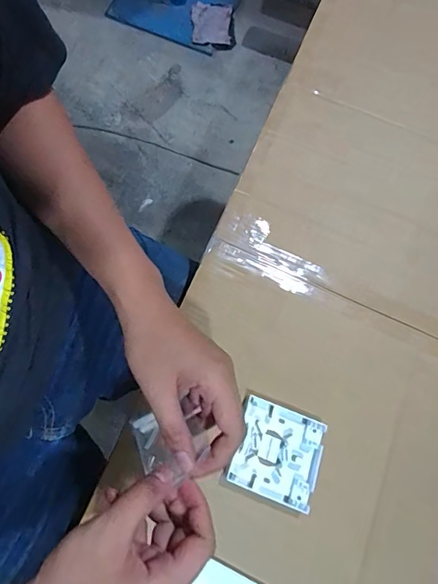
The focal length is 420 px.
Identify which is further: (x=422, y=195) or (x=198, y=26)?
(x=198, y=26)

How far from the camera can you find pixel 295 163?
1.847 feet

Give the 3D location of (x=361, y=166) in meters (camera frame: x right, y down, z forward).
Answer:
(0.194, -0.176, 0.585)

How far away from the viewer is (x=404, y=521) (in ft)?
1.609

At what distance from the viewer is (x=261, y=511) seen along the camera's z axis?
1.566 feet

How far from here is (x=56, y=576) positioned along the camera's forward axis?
29.5 cm

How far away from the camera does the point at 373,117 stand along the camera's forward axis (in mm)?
597

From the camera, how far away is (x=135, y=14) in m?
1.427

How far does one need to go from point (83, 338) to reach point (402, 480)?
0.364m

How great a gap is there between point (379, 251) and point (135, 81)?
1164mm

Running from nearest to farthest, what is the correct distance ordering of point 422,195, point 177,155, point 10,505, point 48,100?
point 48,100, point 10,505, point 422,195, point 177,155

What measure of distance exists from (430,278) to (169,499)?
41.2 cm

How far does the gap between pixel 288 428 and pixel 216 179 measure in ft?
3.256

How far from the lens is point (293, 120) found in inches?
22.44

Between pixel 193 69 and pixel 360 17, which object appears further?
pixel 193 69

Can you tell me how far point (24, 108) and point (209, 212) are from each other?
996 mm

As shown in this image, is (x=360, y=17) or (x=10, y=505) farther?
(x=360, y=17)

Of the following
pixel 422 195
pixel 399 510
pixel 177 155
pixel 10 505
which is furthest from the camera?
pixel 177 155

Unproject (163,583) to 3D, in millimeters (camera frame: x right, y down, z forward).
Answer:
(-38, 184, 300)

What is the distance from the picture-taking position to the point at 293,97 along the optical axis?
0.586 m

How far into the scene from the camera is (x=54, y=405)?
40.5cm

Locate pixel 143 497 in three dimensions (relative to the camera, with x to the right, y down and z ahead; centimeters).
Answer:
(-5.7, 14.5, 32.4)

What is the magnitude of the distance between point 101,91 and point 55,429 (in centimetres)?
126.1
